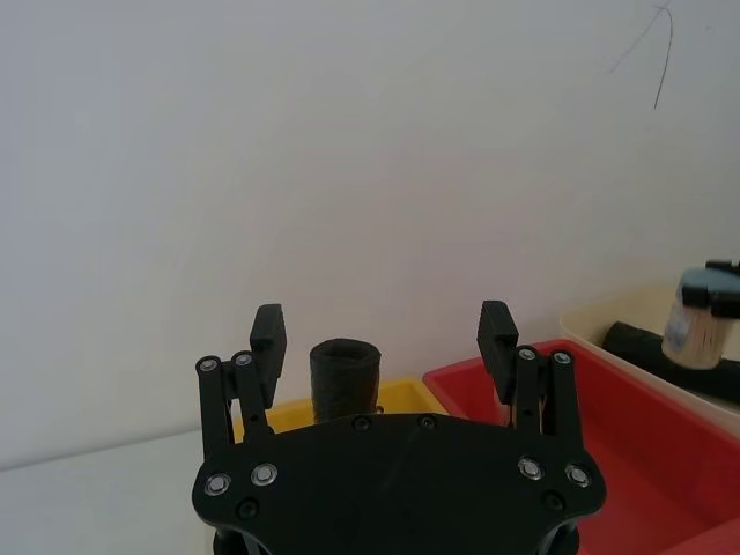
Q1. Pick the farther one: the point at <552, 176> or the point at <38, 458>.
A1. the point at <552, 176>

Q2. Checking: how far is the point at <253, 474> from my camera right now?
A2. ~0.106 m

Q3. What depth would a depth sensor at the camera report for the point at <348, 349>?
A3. ~0.344 m

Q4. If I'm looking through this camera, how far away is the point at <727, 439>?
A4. ~0.363 m

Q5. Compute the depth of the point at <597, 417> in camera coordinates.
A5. ~0.492 m

